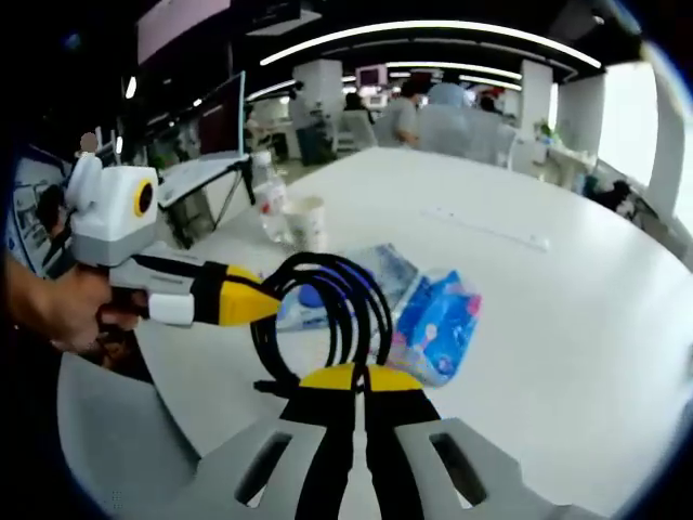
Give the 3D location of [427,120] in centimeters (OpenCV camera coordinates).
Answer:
(38.1, -77.6, 103.2)

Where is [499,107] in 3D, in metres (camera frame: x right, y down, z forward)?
(3.334, -3.642, 3.651)

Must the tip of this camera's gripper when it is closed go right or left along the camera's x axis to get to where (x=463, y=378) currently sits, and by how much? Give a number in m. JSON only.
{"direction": "right", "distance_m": 0.105}

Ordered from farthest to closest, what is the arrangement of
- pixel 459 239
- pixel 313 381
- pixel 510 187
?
pixel 510 187
pixel 459 239
pixel 313 381

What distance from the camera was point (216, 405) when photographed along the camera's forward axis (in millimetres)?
193

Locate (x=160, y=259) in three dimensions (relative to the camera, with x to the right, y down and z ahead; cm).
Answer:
(-15.8, -0.3, 13.5)

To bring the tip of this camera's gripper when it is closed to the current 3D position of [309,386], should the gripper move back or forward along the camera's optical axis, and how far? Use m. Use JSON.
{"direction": "back", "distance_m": 0.047}

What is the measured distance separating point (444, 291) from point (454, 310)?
27 mm

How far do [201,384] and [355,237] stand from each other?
352 millimetres

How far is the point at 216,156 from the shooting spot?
0.559 metres

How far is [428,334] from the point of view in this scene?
0.235 metres

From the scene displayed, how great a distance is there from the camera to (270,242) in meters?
0.442

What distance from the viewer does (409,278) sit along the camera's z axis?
12.03 inches

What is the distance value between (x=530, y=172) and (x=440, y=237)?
2907 mm

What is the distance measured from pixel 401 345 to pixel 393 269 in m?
0.137

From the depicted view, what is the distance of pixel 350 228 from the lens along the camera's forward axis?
1.491ft

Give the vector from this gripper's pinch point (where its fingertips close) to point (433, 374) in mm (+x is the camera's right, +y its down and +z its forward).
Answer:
(65, 55, 74)

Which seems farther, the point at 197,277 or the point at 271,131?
the point at 271,131

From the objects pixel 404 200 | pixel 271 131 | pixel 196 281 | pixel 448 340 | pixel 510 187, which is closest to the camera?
pixel 196 281

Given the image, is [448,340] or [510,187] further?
[510,187]

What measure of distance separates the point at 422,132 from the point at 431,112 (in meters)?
0.135

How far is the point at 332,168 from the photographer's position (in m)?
0.789

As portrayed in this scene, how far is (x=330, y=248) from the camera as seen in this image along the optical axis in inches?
15.98

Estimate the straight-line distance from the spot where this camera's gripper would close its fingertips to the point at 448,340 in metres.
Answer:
0.145

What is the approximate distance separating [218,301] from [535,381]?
32.3cm

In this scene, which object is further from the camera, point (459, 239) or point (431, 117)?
point (431, 117)

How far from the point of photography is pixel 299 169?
329.9 centimetres
